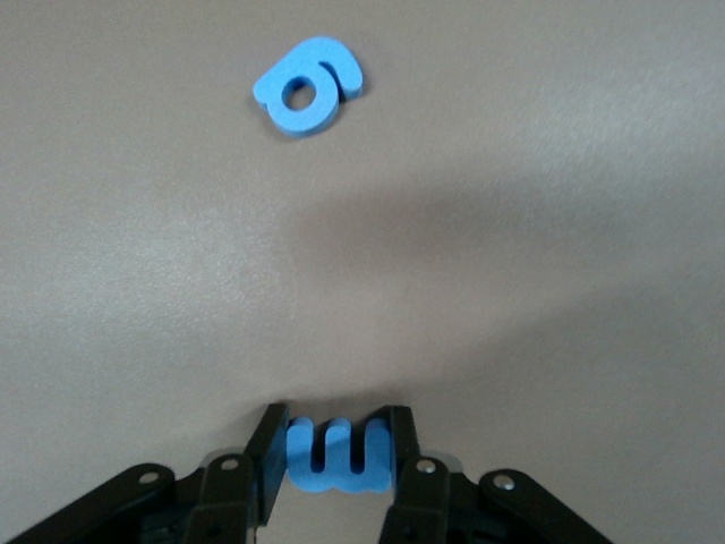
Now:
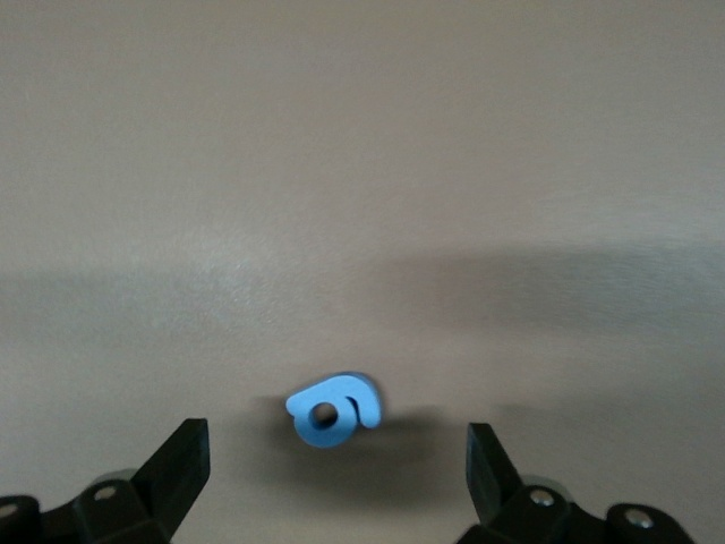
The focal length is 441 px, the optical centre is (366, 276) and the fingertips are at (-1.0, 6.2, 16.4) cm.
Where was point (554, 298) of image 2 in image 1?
out of view
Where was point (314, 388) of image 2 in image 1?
[283, 61]
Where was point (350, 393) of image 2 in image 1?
[324, 59]
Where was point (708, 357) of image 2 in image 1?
out of view
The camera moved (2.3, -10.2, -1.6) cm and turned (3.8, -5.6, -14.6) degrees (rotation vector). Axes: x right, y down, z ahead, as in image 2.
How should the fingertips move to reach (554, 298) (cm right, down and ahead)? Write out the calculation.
Match in image 1: out of view, so can't triangulate
Estimated depth ≈ 16.4 cm
Right of the camera = (x − centre x) × depth ÷ focal length = (554 − 366) × 16.4 ÷ 441 = 7.0 cm
Down from the camera = (y − centre y) × depth ÷ focal length = (298 − 276) × 16.4 ÷ 441 = 0.8 cm
From the fingertips = (right, down, depth) − fingertips = (7.0, 0.8, 16.4) − (-1.0, 6.2, 16.4) = (8.0, -5.4, 0.0) cm
Between the fingers? no
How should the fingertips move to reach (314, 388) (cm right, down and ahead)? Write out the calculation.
Match in image 1: (283, 61)
Lens distortion: small
Corrected for the turn = (283, 61) rotated by (-3.8, 5.6, 14.6) degrees = (379, 89)
Disparity in y = 89 − 388 = -299 px
Pixels from centre = 89 − 276 = -187 px
Depth = (focal length × move down − pixels from centre × move ahead) ÷ disparity = (441 × (-10.2) − (-187) × (-1.6)) ÷ (-299) = (-4498.2 − 299.2) ÷ (-299) = -4797.4 ÷ (-299) = 16.0 cm
Right of the camera = (x − centre x) × depth ÷ focal length = (314 − 366) × 16.0 ÷ 441 = -1.9 cm
Down from the camera = (y − centre y) × depth ÷ focal length = (388 − 276) × 16.0 ÷ 441 = 4.1 cm
From the fingertips = (right, down, depth) − fingertips = (-1.9, 4.1, 16.0) − (-1.0, 6.2, 16.4) = (-0.9, -2.1, -0.4) cm
Between the fingers? no
